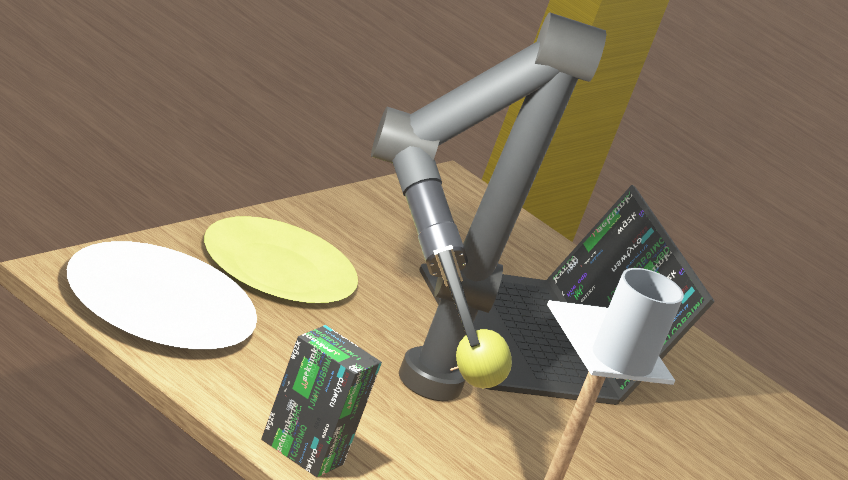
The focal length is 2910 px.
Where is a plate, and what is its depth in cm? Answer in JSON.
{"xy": [161, 295], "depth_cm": 392.9}
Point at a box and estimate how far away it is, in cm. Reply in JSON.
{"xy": [321, 400], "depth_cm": 362.8}
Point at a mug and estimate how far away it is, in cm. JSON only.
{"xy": [637, 322], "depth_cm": 345.2}
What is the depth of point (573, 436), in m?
3.601
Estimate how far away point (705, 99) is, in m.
7.143
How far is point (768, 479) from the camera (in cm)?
404.4
